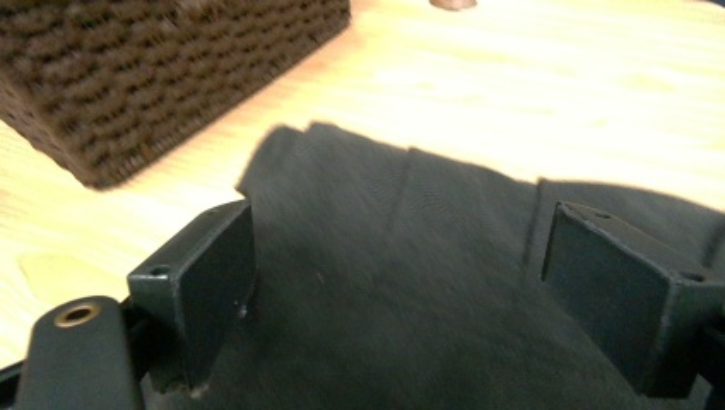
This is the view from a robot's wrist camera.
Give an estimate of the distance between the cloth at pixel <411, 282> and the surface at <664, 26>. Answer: Roughly 380 mm.
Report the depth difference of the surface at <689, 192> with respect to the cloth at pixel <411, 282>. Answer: Roughly 77 mm.
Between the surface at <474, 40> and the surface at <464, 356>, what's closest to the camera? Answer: The surface at <464, 356>.
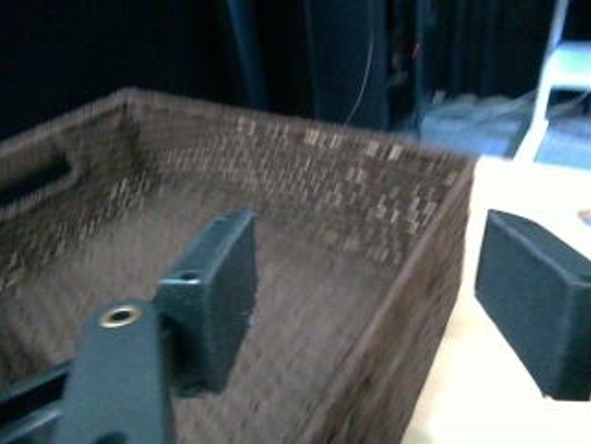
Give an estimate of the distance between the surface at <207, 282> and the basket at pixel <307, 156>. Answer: Roughly 275 mm.
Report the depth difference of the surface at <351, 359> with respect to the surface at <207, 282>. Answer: Roughly 69 mm.
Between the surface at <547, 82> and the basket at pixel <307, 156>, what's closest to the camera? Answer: The basket at pixel <307, 156>.
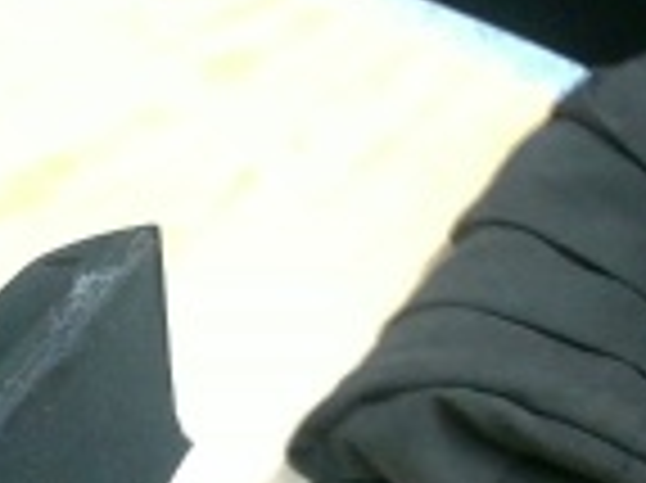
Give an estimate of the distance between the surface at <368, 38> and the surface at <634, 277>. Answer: Roughly 238 mm.
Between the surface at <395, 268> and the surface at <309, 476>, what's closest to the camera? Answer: The surface at <309, 476>.
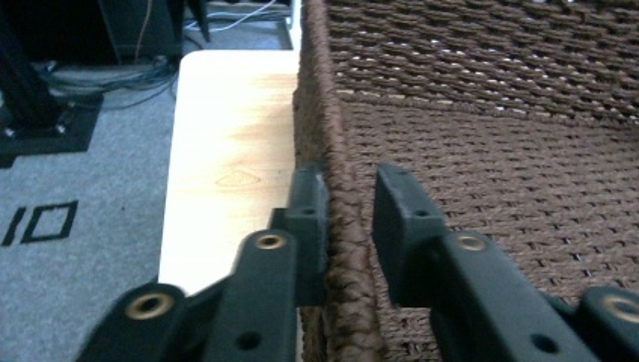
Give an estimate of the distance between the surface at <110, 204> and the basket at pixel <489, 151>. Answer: Roughly 959 mm.
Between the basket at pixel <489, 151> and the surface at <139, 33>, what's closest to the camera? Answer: The basket at pixel <489, 151>.
